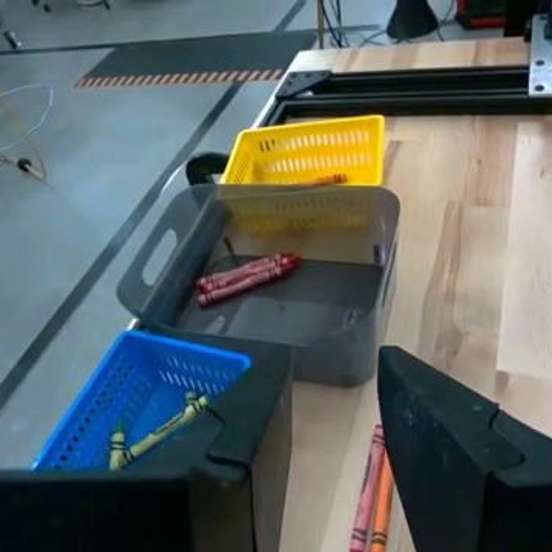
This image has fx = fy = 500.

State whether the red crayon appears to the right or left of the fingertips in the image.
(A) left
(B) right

(B)

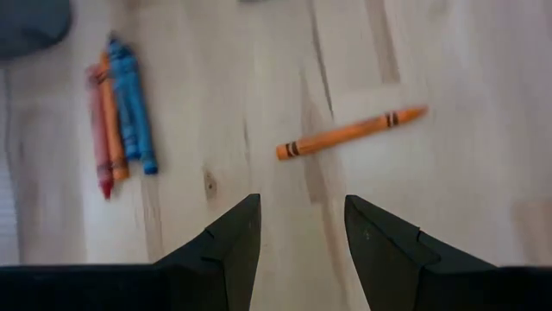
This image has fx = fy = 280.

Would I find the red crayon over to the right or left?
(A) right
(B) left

(B)

